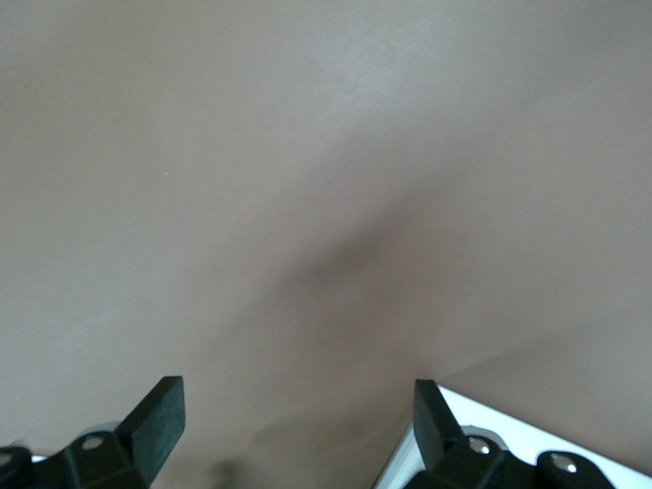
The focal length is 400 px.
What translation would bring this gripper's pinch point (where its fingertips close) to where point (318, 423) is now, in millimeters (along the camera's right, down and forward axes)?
(0, 134, 266)

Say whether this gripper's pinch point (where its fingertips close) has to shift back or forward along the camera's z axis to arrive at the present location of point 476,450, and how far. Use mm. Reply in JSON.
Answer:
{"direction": "back", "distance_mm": 62}

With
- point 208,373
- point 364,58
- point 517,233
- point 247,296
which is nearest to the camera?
point 364,58

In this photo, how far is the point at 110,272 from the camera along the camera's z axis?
1.302 feet

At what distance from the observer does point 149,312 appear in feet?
1.335

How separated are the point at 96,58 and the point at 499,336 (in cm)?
44.8

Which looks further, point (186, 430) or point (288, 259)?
point (186, 430)

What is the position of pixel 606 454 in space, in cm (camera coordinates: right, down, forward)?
(29.3, 22.0, 41.2)

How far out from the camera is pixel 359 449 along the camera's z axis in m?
0.436

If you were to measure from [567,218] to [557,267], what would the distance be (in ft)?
0.151

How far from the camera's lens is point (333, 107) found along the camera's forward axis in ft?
1.097

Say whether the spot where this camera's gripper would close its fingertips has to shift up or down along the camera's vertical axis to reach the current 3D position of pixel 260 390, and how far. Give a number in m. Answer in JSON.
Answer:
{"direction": "down", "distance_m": 0.096}

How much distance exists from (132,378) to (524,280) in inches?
16.52

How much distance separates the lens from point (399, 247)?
1.198 feet

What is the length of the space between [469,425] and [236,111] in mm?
361

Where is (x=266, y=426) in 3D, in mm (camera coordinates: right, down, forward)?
(-69, 201, 437)

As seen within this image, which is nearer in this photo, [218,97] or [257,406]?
[218,97]

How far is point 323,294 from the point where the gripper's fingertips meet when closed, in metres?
0.222

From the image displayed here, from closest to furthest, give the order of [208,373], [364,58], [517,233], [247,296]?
[364,58]
[517,233]
[247,296]
[208,373]

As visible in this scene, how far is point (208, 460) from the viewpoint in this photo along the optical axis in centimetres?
45.8

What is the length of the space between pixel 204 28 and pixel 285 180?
0.465 ft

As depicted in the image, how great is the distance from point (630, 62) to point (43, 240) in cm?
54.8

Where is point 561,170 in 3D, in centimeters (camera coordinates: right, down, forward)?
(19.9, -6.4, 33.4)

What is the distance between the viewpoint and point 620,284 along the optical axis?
1.177ft

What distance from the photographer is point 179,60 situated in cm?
33.3

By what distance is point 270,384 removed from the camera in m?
0.421

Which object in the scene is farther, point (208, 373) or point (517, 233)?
point (208, 373)
